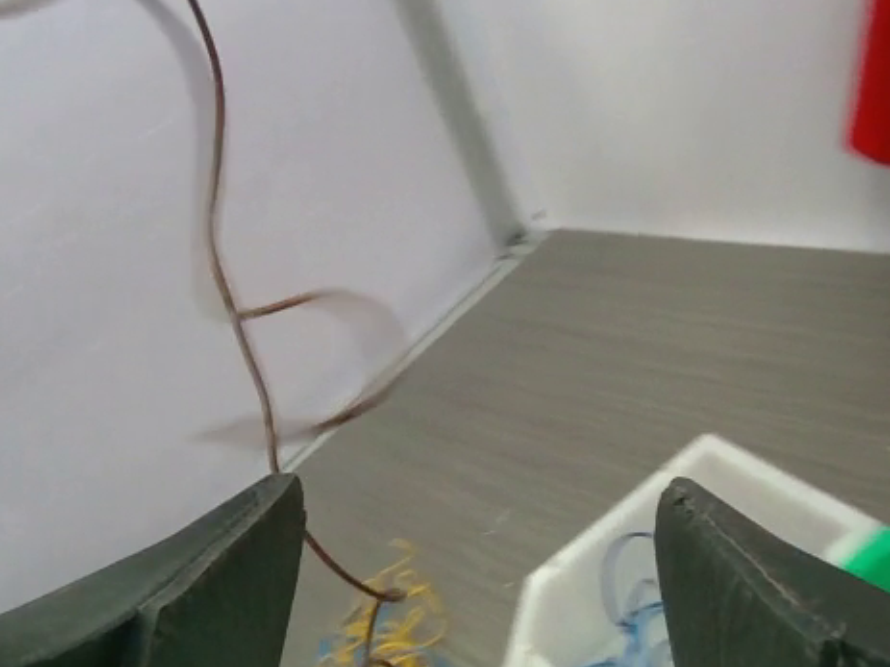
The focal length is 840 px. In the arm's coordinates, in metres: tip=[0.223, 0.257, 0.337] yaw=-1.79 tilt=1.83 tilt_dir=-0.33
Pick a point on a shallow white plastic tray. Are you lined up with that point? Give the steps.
Shallow white plastic tray: pixel (564, 633)
Spot straight below the gripper: below the image
Error right in the image ≈ -0.060 m
Error up in the image ≈ 0.205 m
Image right, in the arm's axes = (cos(yaw), sin(yaw)) = (cos(-1.79), sin(-1.79)) = (-0.217, -0.976)
Image up, in the arm's axes = (-sin(yaw), cos(yaw)) = (0.976, -0.217)
Move = error right × image right + error up × image up = -0.060 × (-0.217, -0.976) + 0.205 × (0.976, -0.217) = (0.213, 0.014) m
Goal = tip + move = (0.223, 0.257) + (0.213, 0.014) = (0.436, 0.271) m
Length of the move = √(0.213² + 0.014²) = 0.213 m
Lined up (within 0.02 m)? 0.213 ≥ 0.02, so no
